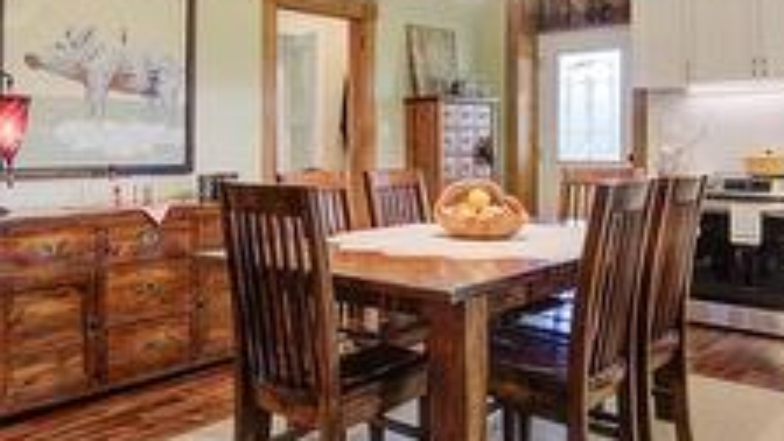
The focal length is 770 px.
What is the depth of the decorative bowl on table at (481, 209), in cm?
259.5
